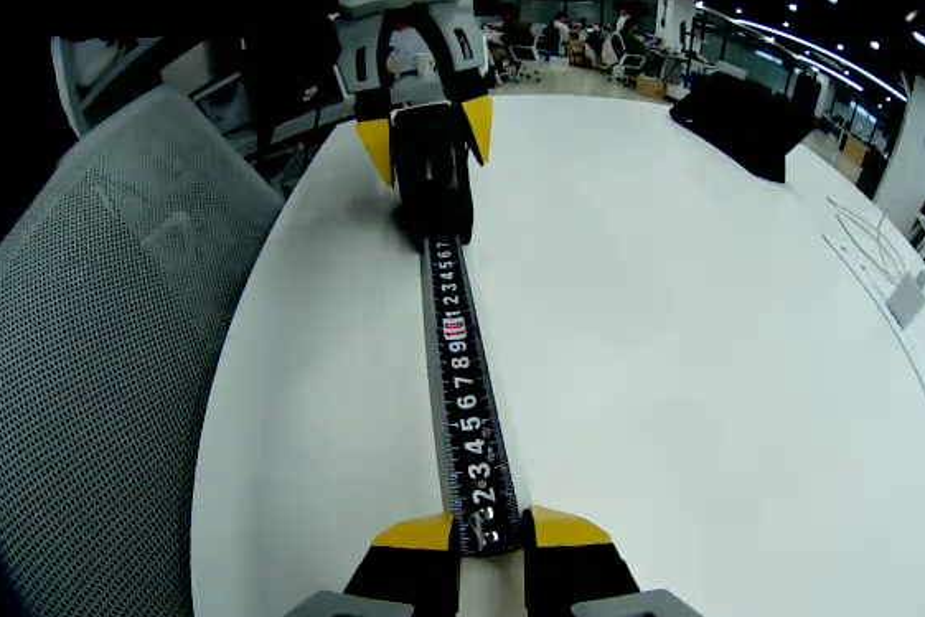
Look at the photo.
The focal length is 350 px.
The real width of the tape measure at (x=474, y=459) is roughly 26 mm.
